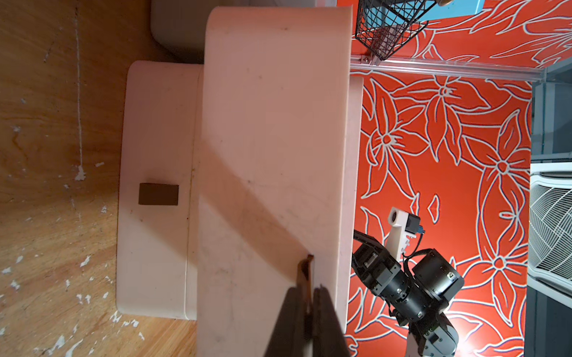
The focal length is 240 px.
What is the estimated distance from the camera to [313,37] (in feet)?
0.391

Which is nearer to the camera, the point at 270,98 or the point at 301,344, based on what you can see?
the point at 301,344

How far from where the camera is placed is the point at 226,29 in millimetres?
126

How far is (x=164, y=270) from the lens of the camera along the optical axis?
27.9 cm

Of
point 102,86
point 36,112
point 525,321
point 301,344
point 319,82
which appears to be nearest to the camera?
point 301,344

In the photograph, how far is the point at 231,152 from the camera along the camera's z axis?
0.133 meters

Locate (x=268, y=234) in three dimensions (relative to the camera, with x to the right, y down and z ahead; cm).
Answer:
(-0.8, 2.8, 13.6)

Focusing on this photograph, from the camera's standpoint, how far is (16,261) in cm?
18.8

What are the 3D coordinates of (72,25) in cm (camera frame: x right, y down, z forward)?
(-17.0, -11.6, 20.1)

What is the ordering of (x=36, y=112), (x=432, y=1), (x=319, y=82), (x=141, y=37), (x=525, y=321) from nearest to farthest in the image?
(x=319, y=82)
(x=36, y=112)
(x=141, y=37)
(x=432, y=1)
(x=525, y=321)

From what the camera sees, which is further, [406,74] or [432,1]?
[406,74]

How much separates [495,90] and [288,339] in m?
1.000

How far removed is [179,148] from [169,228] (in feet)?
0.261

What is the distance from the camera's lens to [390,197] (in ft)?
2.566

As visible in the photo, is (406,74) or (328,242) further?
(406,74)

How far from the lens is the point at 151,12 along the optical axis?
27.8 centimetres

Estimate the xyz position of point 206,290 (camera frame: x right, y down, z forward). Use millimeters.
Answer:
(-44, 59, 146)

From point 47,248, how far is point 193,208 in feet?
0.355

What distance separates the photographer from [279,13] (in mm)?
124

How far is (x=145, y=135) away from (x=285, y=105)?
0.202 meters

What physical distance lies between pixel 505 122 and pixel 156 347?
1.037 metres

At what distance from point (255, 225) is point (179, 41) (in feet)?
0.808

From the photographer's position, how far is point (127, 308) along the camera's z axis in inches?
11.39
